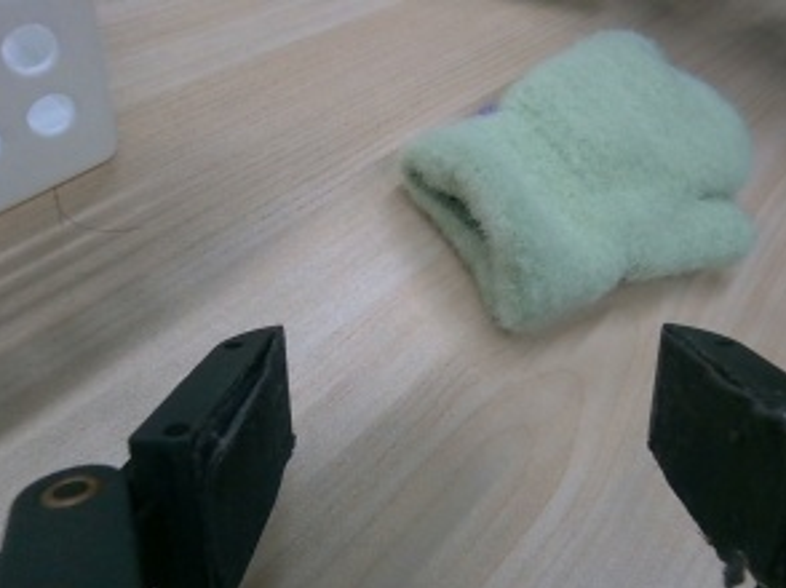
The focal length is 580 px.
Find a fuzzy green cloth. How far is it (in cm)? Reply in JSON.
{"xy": [576, 188], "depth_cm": 15.1}
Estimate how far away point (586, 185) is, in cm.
15.2
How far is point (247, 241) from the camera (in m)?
0.139
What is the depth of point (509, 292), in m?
0.136
